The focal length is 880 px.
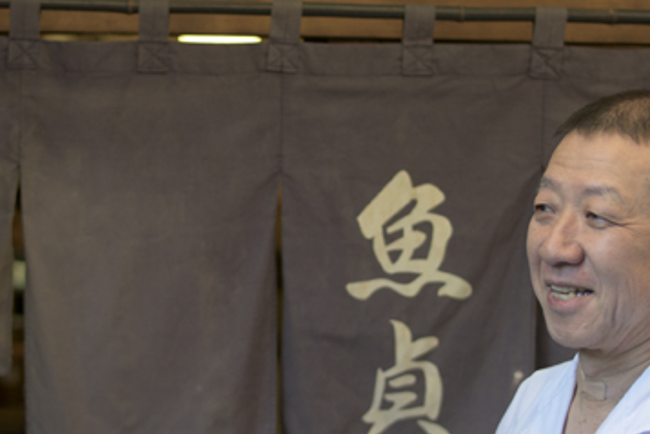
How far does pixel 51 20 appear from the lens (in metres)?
3.04

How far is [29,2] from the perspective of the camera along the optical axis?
9.43 ft

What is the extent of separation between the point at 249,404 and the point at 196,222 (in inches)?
25.8

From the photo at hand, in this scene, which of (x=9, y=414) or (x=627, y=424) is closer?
(x=627, y=424)

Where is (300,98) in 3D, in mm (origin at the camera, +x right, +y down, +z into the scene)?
(-88, -403, 3021)

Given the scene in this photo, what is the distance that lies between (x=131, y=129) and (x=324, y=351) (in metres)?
1.01

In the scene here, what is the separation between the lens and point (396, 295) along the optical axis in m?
3.03

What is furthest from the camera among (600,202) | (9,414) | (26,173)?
(9,414)

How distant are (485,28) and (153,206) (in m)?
1.34

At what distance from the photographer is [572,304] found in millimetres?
1738

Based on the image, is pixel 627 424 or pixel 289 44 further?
pixel 289 44

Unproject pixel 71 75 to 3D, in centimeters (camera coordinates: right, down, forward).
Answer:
(-87, -48, 296)

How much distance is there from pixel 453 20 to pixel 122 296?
1476 mm

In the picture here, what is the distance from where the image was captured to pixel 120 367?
2945 mm

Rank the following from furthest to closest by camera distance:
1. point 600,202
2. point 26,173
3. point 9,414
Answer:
point 9,414 > point 26,173 > point 600,202

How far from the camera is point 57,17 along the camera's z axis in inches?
120

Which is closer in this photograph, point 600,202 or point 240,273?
point 600,202

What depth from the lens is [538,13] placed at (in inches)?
118

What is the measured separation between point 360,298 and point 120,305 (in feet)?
2.70

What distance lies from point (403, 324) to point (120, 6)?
1438mm

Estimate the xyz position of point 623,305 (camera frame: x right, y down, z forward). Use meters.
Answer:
(0.56, 0.17, 1.71)

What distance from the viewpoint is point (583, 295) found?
5.66 ft

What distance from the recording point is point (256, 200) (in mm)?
3015
